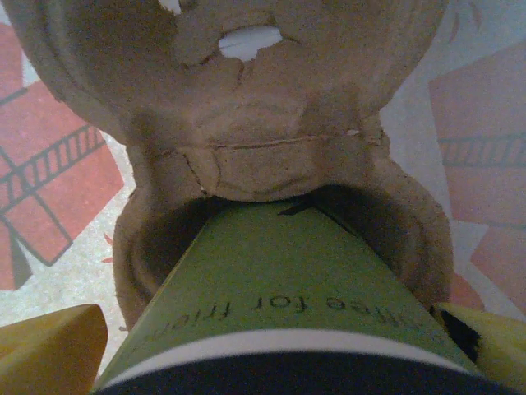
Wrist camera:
With a gradient filter shading the upper part of the frame, which of the pulp carrier at (271, 107) or the takeout coffee at (288, 287) receives heavier shading?
Options: the pulp carrier | the takeout coffee
-> the pulp carrier
After a quarter turn clockwise of the image, which of the takeout coffee at (288, 287) or the pulp carrier at (271, 107) lies closer to the right edge?
Options: the takeout coffee | the pulp carrier
-> the pulp carrier
Is the claim 'the pulp carrier at (271, 107) is nearer the camera than the takeout coffee at (288, 287)' true?
Options: no | yes
-> no
